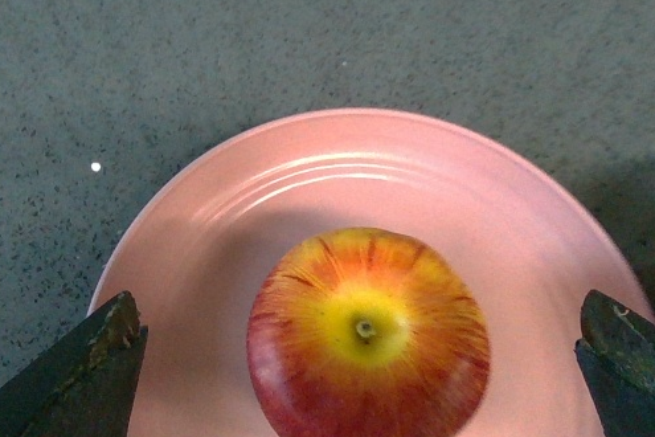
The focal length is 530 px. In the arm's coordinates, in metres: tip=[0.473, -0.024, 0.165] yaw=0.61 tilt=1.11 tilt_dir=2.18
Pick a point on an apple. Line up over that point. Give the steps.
Apple: at (369, 355)
Where the gripper would land: (333, 358)
Error right in the picture ≈ 0.009 m
Error up in the picture ≈ 0.001 m
Picture right, in the arm's axes = (cos(yaw), sin(yaw)) = (cos(0.61), sin(0.61)) = (0.820, 0.573)
Picture up, in the arm's axes = (-sin(yaw), cos(yaw)) = (-0.573, 0.820)
Move = error right × picture right + error up × picture up = 0.009 × (0.820, 0.573) + 0.001 × (-0.573, 0.820) = (0.007, 0.006) m
New position = tip + move = (0.473, -0.024) + (0.007, 0.006) = (0.480, -0.018) m
Length of the move = √(0.007² + 0.006²) = 0.009 m
Lined up to begin with (within 0.02 m)? 0.009 < 0.02, so yes
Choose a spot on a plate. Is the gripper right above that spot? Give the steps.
Plate: at (307, 174)
Where the gripper would land: (333, 358)
Error right in the picture ≈ -0.006 m
Error up in the picture ≈ 0.093 m
Picture right, in the arm's axes = (cos(yaw), sin(yaw)) = (cos(0.61), sin(0.61)) = (0.820, 0.573)
Picture up, in the arm's axes = (-sin(yaw), cos(yaw)) = (-0.573, 0.820)
Move = error right × picture right + error up × picture up = -0.006 × (0.820, 0.573) + 0.093 × (-0.573, 0.820) = (-0.058, 0.073) m
New position = tip + move = (0.473, -0.024) + (-0.058, 0.073) = (0.415, 0.049) m
Length of the move = √((-0.058)² + 0.073²) = 0.093 m
Lined up (within 0.02 m)? 0.093 ≥ 0.02, so no
